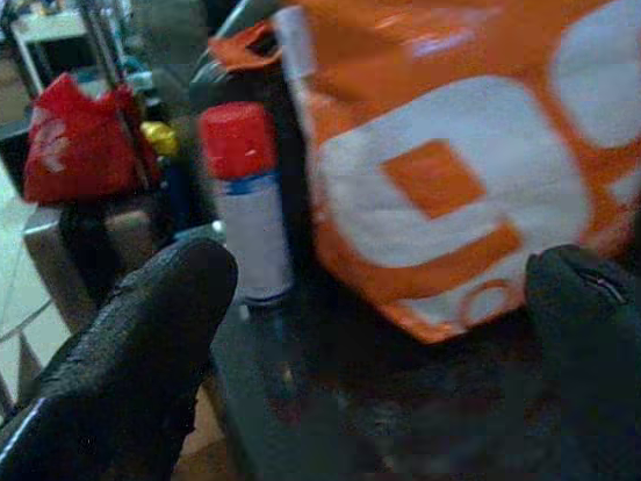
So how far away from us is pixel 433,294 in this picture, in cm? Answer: About 38.5 cm
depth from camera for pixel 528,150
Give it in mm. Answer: About 335 mm
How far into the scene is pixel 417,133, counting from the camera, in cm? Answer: About 31.9 cm
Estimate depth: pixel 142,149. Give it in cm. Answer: About 97.8 cm
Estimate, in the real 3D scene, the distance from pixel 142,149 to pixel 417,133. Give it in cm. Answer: About 79.6 cm
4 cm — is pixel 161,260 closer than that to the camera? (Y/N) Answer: N
